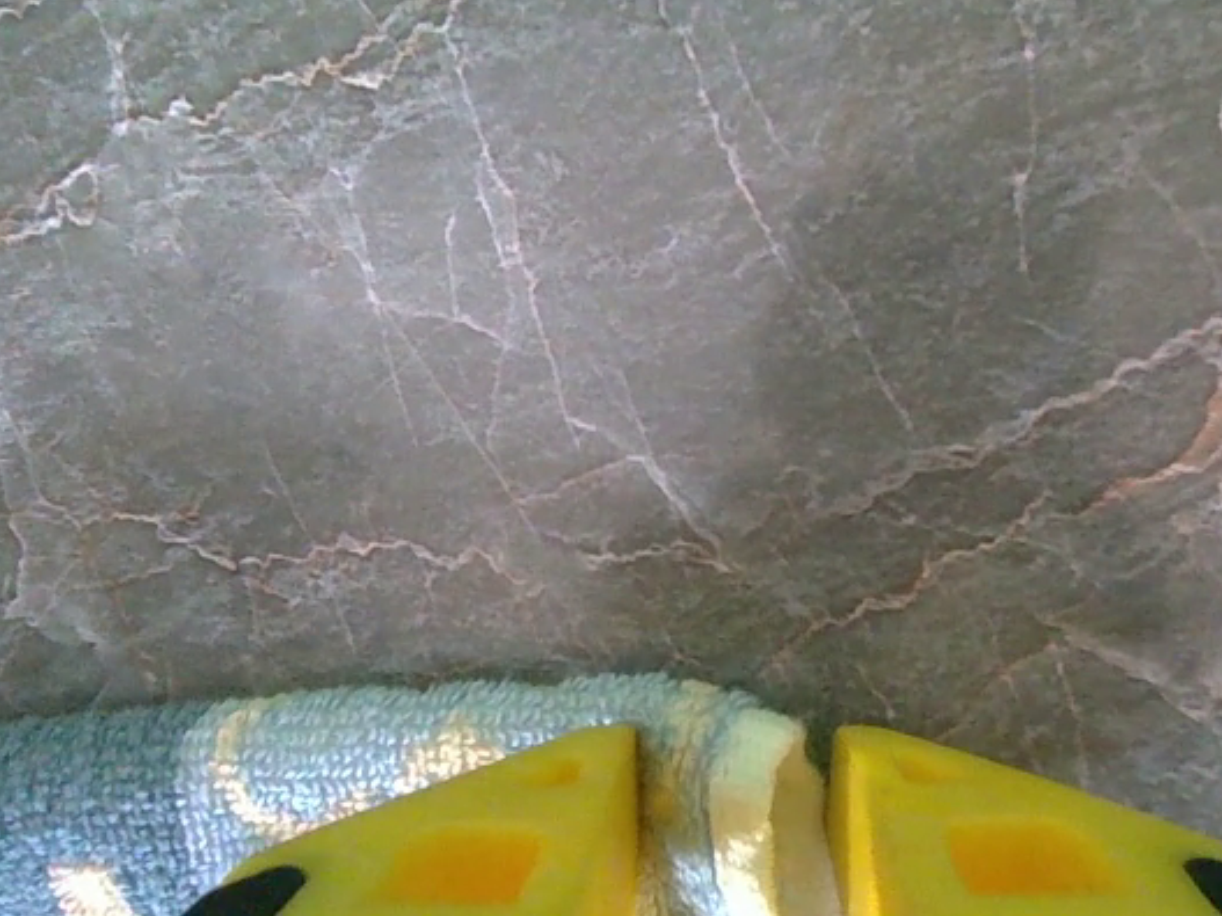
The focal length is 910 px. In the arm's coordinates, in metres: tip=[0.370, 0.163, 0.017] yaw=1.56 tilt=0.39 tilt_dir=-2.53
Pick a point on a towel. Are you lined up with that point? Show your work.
Towel: at (121, 812)
Spot straight below the gripper: (741, 764)
Error right in the image ≈ -0.071 m
Error up in the image ≈ -0.011 m
Image right, in the arm's axes = (cos(yaw), sin(yaw)) = (cos(1.56), sin(1.56)) = (0.011, 1.000)
Image up, in the arm's axes = (-sin(yaw), cos(yaw)) = (-1.000, 0.011)
Move = error right * image right + error up * image up = -0.071 * (0.011, 1.000) + (-0.011) * (-1.000, 0.011) = (0.010, -0.071) m
New position = tip + move = (0.370, 0.163) + (0.010, -0.071) = (0.380, 0.092) m
Distance to move = sqrt(0.010^2 + (-0.071)^2) = 0.072 m
Lined up (within 0.02 m)? 0.072 >= 0.02, so no
